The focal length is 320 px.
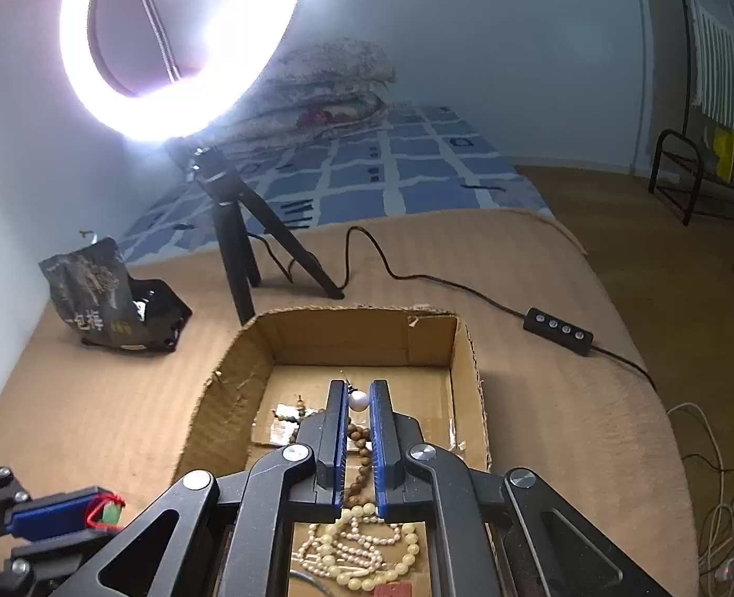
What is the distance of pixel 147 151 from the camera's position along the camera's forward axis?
781mm

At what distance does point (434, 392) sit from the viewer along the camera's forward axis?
0.777ft

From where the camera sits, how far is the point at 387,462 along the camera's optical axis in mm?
75

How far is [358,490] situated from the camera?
0.187 m

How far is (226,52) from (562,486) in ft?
1.204

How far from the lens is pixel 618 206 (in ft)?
3.402

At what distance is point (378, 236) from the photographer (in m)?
0.426

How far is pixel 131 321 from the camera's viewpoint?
11.19 inches

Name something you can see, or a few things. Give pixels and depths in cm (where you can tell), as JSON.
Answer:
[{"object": "dark snack bag", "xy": [103, 294], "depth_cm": 28.1}, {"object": "cream bead necklace", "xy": [360, 551]}, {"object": "white pearl", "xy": [358, 401], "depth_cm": 12.1}, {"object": "brown wooden bead strand", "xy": [364, 454]}, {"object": "open cardboard box", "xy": [355, 333], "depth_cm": 24.6}, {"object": "black tripod", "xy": [245, 252]}]

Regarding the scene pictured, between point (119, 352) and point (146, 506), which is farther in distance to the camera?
point (119, 352)

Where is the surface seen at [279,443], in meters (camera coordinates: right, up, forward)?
(-0.065, -0.108, 0.218)

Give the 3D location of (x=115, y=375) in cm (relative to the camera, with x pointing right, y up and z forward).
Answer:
(-30.7, -9.3, 29.9)

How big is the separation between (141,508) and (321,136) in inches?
39.56

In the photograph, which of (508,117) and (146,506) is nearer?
(146,506)

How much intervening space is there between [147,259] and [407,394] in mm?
554

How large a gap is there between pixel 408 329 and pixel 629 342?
0.768 ft

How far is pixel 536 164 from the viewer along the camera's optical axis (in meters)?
1.378

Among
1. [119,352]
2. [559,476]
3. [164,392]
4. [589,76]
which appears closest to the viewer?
[559,476]
